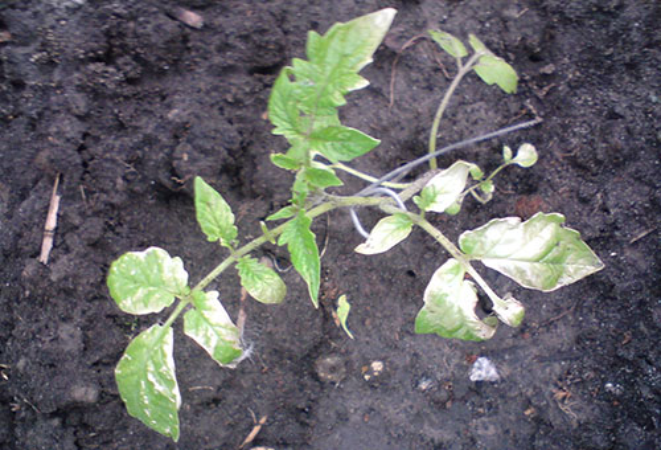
the green leaf located at (532,250) maximum length: 55 mm
the green leaf located at (532,250) distance from lens: 261 mm
the dry twig located at (50,224) major axis length: 41 mm
the green leaf located at (532,250) width estimate: 28 mm
less depth (the main stem located at (266,238) vs the hairy stem located at (446,103)): The main stem
measured depth of the dry twig located at (50,224): 313 mm
